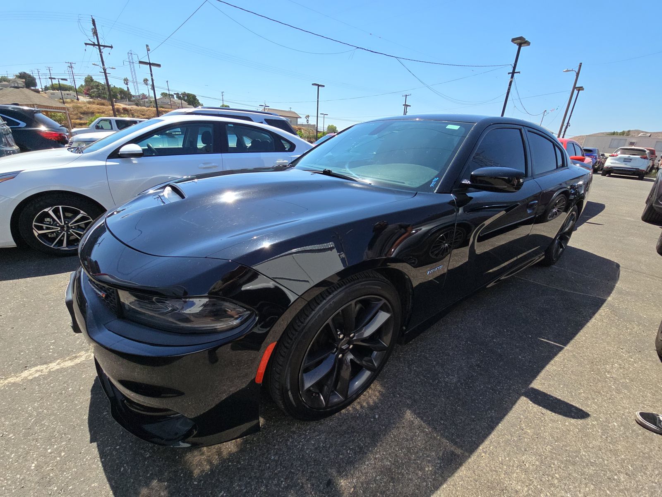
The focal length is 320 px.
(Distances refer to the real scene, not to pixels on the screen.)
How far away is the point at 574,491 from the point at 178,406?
1723 mm

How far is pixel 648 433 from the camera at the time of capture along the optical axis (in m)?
1.73

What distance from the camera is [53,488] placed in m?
1.31

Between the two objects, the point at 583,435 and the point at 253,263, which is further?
the point at 583,435

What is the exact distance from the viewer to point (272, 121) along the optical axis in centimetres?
745

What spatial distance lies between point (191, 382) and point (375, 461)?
3.02 ft

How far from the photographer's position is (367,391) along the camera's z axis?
1895mm

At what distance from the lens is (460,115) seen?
99.9 inches

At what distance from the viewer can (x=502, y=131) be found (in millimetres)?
2582

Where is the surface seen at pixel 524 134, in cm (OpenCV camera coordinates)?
(172, -101, 288)

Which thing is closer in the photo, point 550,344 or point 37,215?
point 550,344

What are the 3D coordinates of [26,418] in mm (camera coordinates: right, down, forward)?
(-1518, 846, 1608)

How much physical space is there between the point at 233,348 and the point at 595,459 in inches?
70.7

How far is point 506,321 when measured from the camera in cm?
270

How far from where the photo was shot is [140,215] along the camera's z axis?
165 cm

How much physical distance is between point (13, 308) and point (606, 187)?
1770 cm

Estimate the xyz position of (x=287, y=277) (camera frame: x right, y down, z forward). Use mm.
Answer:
(-172, 115, 1286)

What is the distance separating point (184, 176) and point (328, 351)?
336cm

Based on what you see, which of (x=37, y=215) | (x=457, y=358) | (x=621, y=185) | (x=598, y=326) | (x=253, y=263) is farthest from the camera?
(x=621, y=185)

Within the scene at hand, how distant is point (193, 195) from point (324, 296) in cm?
99

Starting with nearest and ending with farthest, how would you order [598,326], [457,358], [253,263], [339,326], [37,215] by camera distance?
[253,263] < [339,326] < [457,358] < [598,326] < [37,215]

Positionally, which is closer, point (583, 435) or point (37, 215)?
point (583, 435)

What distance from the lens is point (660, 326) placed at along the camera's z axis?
2.13m
